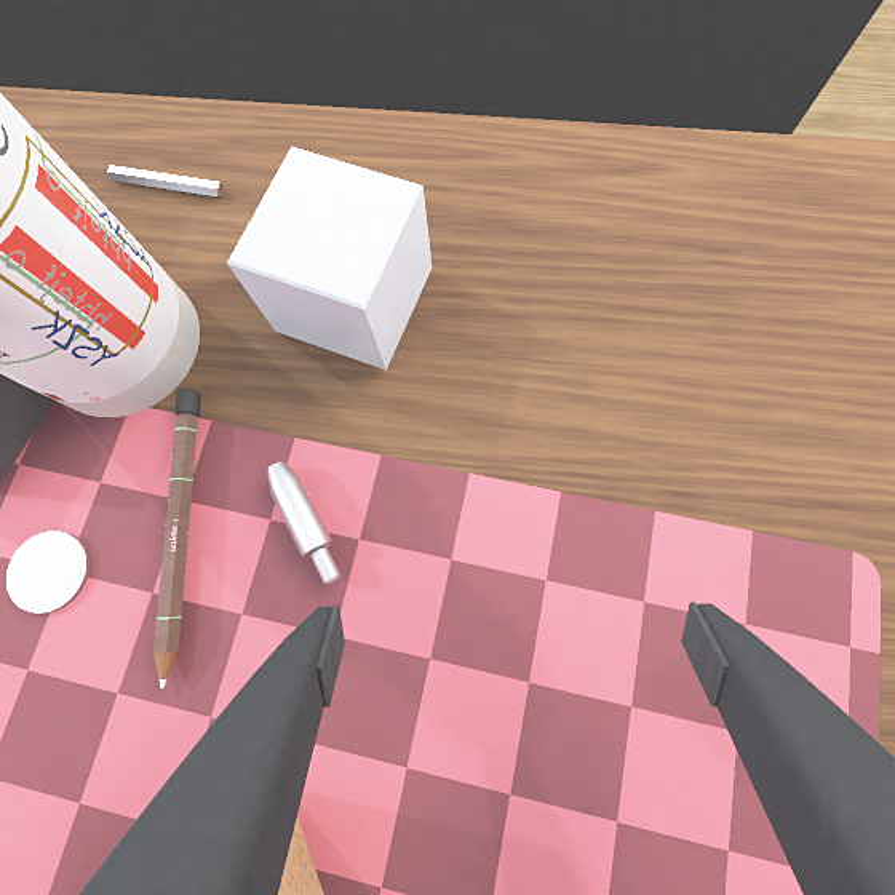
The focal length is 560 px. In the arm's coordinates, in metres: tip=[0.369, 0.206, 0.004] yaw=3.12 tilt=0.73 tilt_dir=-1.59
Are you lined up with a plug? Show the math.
Plug: pixel (302, 520)
Spot straight below the gripper: (501, 617)
Offset right in the picture ≈ -0.060 m
Offset up in the picture ≈ 0.029 m
Picture right, in the arm's axes = (cos(yaw), sin(yaw)) = (cos(3.12), sin(3.12)) = (-1.000, 0.022)
Picture up, in the arm's axes = (-sin(yaw), cos(yaw)) = (-0.022, -1.000)
Move = offset right · picture right + offset up · picture up = -0.060 · (-1.000, 0.022) + 0.029 · (-0.022, -1.000) = (0.059, -0.030) m
New position = tip + move = (0.369, 0.206) + (0.059, -0.030) = (0.428, 0.176) m
Length of the move = √(0.059² + (-0.030)²) = 0.066 m
Lined up (within 0.02 m)? 0.066 ≥ 0.02, so no
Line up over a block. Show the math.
Block: pixel (336, 256)
Spot straight below the gripper: (501, 617)
Offset right in the picture ≈ -0.045 m
Offset up in the picture ≈ 0.098 m
Picture right, in the arm's axes = (cos(yaw), sin(yaw)) = (cos(3.12), sin(3.12)) = (-1.000, 0.022)
Picture up, in the arm's axes = (-sin(yaw), cos(yaw)) = (-0.022, -1.000)
Move = offset right · picture right + offset up · picture up = -0.045 · (-1.000, 0.022) + 0.098 · (-0.022, -1.000) = (0.043, -0.099) m
New position = tip + move = (0.369, 0.206) + (0.043, -0.099) = (0.412, 0.107) m
Length of the move = √(0.043² + (-0.099)²) = 0.108 m
Lined up before moving (within 0.02 m)? 0.108 ≥ 0.02, so no
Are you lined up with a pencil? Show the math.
Pencil: pixel (176, 533)
Spot straight below the gripper: (501, 617)
Offset right in the picture ≈ -0.100 m
Offset up in the picture ≈ 0.026 m
Picture right, in the arm's axes = (cos(yaw), sin(yaw)) = (cos(3.12), sin(3.12)) = (-1.000, 0.022)
Picture up, in the arm's axes = (-sin(yaw), cos(yaw)) = (-0.022, -1.000)
Move = offset right · picture right + offset up · picture up = -0.100 · (-1.000, 0.022) + 0.026 · (-0.022, -1.000) = (0.099, -0.028) m
New position = tip + move = (0.369, 0.206) + (0.099, -0.028) = (0.468, 0.178) m
Length of the move = √(0.099² + (-0.028)²) = 0.103 m
Lined up (within 0.02 m)? 0.103 ≥ 0.02, so no
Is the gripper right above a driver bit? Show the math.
Driver bit: pixel (167, 181)
Spot straight below the gripper: (501, 617)
Offset right in the picture ≈ -0.121 m
Offset up in the picture ≈ 0.160 m
Picture right, in the arm's axes = (cos(yaw), sin(yaw)) = (cos(3.12), sin(3.12)) = (-1.000, 0.022)
Picture up, in the arm's axes = (-sin(yaw), cos(yaw)) = (-0.022, -1.000)
Move = offset right · picture right + offset up · picture up = -0.121 · (-1.000, 0.022) + 0.160 · (-0.022, -1.000) = (0.117, -0.163) m
New position = tip + move = (0.369, 0.206) + (0.117, -0.163) = (0.486, 0.043) m
Length of the move = √(0.117² + (-0.163)²) = 0.201 m
Lined up (within 0.02 m)? 0.201 ≥ 0.02, so no
